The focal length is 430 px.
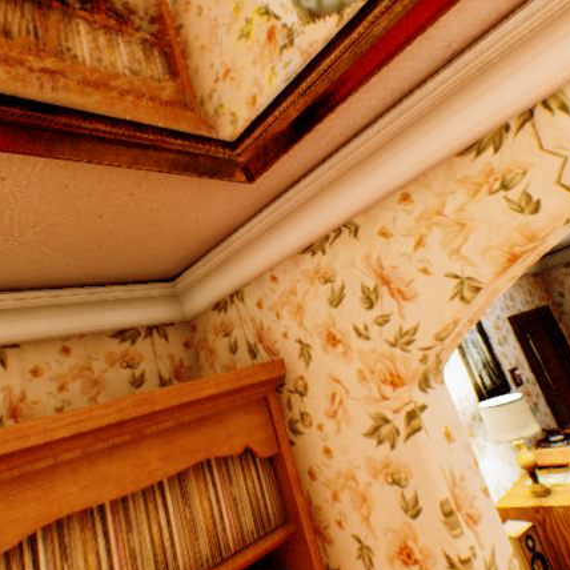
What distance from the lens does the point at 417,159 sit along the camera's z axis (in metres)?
1.45

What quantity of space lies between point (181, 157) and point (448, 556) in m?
1.58

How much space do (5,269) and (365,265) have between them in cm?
148

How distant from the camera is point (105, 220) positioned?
1.60m

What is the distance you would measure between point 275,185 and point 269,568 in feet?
5.30

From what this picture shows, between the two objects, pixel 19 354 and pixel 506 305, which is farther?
pixel 506 305

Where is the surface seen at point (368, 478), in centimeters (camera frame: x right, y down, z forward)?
(32, 75, 176)

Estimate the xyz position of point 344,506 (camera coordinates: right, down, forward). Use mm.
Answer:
(241, 899, 1856)

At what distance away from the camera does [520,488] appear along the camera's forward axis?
413 cm

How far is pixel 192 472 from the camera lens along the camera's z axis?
5.46 feet

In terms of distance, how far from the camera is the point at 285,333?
2038 millimetres

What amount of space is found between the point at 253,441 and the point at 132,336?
0.99 m

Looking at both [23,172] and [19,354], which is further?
[19,354]

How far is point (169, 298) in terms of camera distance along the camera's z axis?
2530 millimetres

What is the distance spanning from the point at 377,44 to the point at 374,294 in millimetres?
903

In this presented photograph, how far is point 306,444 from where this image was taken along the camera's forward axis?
1.99 metres

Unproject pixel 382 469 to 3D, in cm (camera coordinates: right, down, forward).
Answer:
(37, 69, 170)

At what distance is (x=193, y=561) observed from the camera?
1562 millimetres

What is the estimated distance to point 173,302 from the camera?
2554 millimetres

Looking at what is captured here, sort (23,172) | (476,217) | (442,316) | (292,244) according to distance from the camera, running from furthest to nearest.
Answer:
(292,244) → (442,316) → (476,217) → (23,172)

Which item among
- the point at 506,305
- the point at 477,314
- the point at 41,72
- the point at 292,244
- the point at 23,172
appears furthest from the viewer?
the point at 506,305

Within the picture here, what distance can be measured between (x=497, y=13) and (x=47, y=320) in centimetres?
219

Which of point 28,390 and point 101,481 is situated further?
point 28,390
